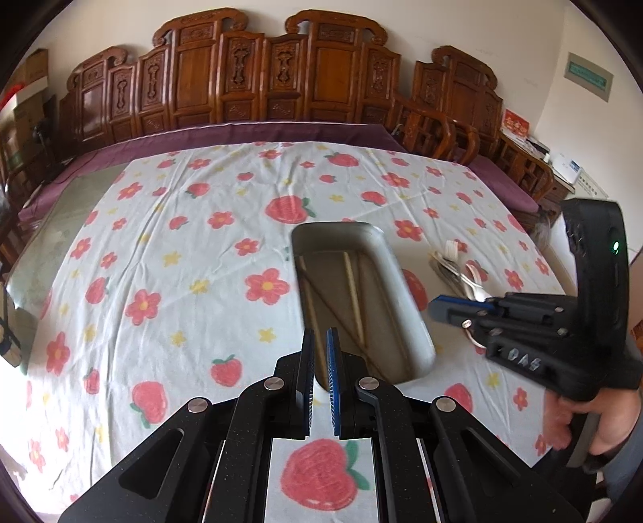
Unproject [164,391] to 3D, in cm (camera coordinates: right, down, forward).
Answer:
(-16.7, 12.6, 20.3)

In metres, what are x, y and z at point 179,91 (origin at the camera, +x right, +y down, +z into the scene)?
(-0.718, -0.924, 0.839)

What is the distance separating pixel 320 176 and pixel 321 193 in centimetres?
6.6

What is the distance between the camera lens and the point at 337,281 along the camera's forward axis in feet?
1.059

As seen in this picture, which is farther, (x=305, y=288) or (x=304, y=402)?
(x=305, y=288)

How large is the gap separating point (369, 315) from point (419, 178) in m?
0.436

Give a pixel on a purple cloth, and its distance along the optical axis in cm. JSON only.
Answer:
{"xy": [261, 132], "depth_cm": 90.5}

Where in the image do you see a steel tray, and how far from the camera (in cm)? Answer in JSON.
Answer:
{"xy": [406, 306], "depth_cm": 26.4}

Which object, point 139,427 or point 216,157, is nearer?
point 139,427

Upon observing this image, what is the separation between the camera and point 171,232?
34.6cm

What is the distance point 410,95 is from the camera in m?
1.055

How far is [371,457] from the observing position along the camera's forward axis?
192mm

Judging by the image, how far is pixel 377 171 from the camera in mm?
543

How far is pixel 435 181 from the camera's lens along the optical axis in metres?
0.564

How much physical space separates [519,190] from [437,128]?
63.5cm

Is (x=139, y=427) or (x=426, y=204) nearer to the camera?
(x=139, y=427)

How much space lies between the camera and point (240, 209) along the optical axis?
0.395m

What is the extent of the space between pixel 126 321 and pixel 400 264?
0.396 metres

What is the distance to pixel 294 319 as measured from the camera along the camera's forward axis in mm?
282
